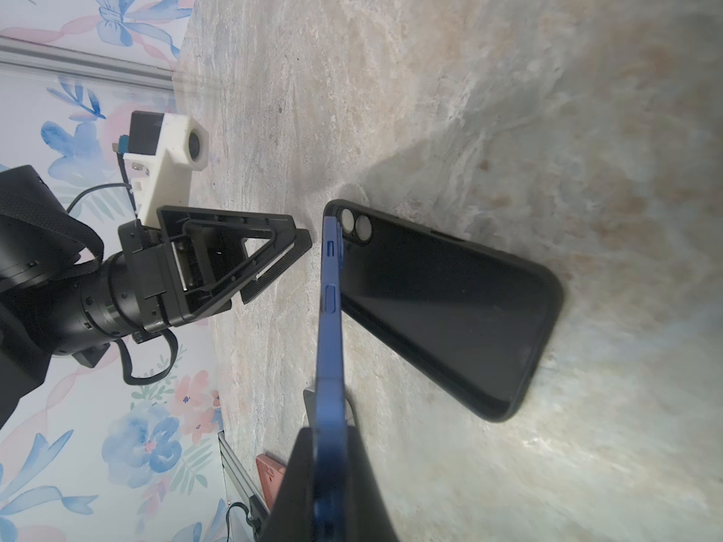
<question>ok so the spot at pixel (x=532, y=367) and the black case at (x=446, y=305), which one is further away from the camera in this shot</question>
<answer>the black case at (x=446, y=305)</answer>
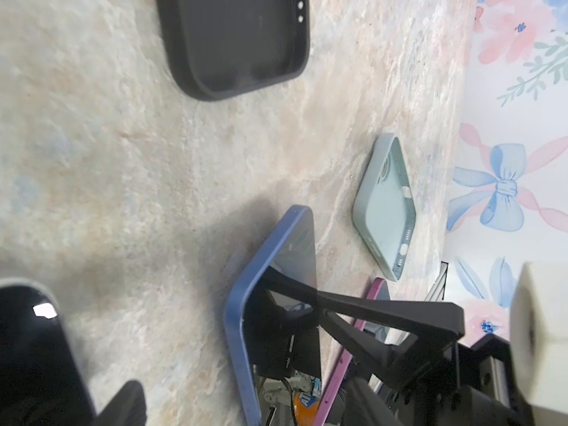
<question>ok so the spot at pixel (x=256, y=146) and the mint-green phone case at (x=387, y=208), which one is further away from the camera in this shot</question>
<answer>the mint-green phone case at (x=387, y=208)</answer>
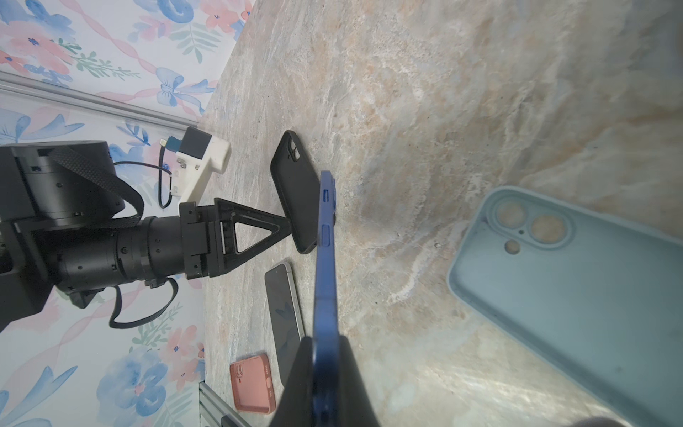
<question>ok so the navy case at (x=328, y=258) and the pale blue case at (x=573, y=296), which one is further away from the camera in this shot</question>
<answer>the pale blue case</answer>
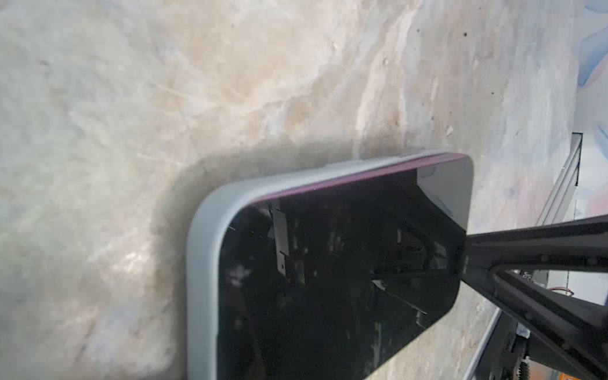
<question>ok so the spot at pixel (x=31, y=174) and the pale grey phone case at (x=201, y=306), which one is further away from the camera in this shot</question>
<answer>the pale grey phone case at (x=201, y=306)</answer>
